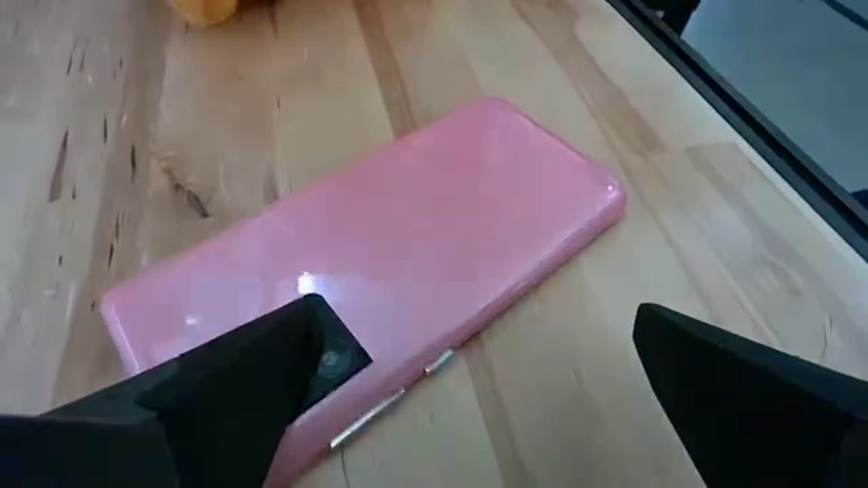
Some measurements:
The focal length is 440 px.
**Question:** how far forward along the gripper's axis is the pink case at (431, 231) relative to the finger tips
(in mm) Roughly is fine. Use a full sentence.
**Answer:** The fingertips would come level with the pink case at (431, 231) after a forward move of 27 mm.

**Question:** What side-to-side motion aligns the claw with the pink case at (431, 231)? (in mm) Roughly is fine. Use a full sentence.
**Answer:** The lateral shift required before the jaws line up with the pink case at (431, 231) is 12 mm to the left.

